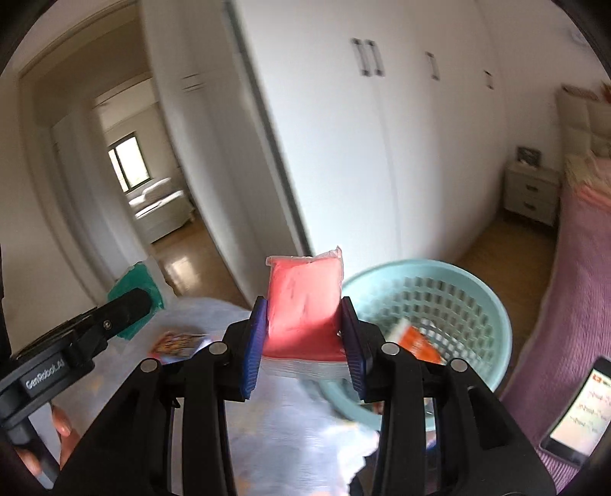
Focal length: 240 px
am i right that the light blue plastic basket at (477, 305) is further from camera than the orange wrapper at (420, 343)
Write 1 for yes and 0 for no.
0
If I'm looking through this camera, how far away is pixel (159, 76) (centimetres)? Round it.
It's 64 cm away.
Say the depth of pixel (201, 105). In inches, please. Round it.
That's 31 in.
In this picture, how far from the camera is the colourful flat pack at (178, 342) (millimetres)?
The depth is 280 mm.
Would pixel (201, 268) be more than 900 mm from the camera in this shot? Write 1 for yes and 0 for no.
1
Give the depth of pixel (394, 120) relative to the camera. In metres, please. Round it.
Pixel (394, 120) sits about 0.61 m away.
